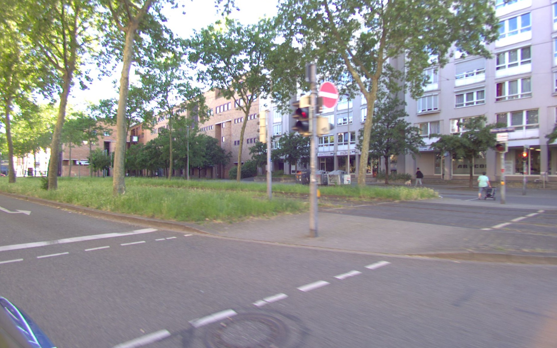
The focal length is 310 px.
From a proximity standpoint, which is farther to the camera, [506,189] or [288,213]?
[506,189]

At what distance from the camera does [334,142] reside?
42892 millimetres

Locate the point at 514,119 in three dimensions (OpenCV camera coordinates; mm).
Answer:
(20376, -4636, 27295)

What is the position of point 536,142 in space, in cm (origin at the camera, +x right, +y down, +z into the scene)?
(2113, -249, 2594)

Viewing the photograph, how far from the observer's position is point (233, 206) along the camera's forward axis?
9177 millimetres

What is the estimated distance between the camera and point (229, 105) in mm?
67555

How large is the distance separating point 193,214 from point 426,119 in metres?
31.0

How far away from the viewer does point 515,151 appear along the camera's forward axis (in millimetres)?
29460

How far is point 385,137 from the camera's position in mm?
29529

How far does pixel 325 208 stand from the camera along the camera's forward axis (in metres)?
11.6

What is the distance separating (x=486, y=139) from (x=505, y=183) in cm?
606

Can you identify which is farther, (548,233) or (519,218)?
(519,218)

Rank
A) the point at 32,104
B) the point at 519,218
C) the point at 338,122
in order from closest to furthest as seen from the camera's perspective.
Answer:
1. the point at 519,218
2. the point at 32,104
3. the point at 338,122

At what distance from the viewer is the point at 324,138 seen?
44.2 metres

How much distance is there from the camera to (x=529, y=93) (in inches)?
1037

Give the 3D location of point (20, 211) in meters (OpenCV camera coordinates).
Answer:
(-10.15, 1.45, 12.05)

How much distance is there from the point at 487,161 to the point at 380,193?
19.4m

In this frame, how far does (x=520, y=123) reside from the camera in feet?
88.4

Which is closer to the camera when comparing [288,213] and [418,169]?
[288,213]

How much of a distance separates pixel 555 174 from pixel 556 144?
3466 mm

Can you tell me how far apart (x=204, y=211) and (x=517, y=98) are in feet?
97.9

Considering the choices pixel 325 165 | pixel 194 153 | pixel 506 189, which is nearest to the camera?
pixel 506 189

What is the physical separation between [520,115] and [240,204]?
2857cm
